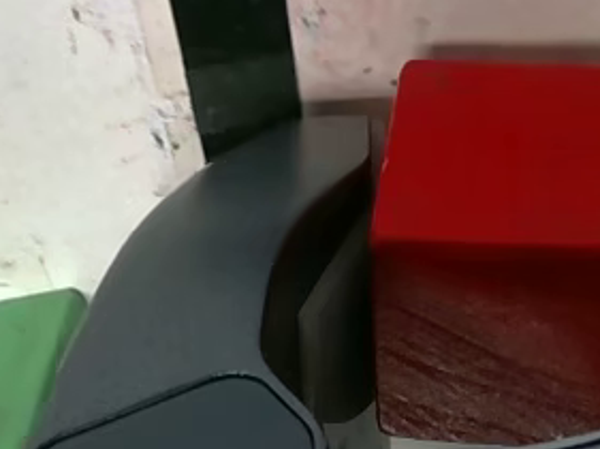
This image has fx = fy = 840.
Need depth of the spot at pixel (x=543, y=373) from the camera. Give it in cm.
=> 10.0
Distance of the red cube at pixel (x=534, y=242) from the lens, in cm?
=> 9.0
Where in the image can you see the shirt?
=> not in the image
